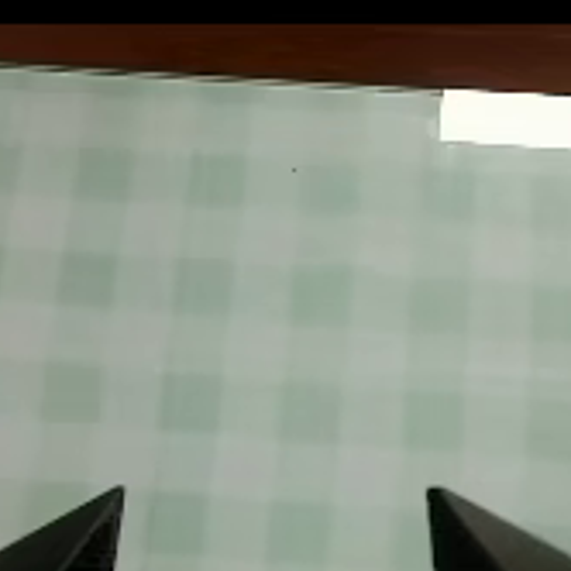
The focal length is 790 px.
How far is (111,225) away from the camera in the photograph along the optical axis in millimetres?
554

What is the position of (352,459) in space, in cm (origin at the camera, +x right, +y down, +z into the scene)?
(4.4, 11.4, 50.9)

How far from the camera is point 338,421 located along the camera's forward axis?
0.517 metres

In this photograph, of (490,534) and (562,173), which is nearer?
(490,534)

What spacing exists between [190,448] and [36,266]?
0.549 feet

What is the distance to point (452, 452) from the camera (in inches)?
20.06

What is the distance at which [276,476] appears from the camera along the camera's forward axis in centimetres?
50.5

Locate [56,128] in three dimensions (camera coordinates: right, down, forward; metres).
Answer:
(-0.163, -0.111, 0.572)

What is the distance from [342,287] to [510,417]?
0.464 feet

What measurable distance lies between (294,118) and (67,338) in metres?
0.221

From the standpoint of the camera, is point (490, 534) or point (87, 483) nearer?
point (490, 534)

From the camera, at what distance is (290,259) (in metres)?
0.547

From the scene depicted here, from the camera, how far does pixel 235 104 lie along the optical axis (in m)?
0.575

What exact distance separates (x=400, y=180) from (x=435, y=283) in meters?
0.077

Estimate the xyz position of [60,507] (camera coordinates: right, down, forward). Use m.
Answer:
(-0.146, 0.143, 0.497)

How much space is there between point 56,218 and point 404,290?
0.247m

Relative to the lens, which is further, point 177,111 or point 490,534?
point 177,111

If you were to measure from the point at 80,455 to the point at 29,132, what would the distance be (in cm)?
23.5

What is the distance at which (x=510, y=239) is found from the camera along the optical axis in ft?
1.799

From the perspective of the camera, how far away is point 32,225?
1.819 feet

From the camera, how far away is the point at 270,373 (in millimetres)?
526
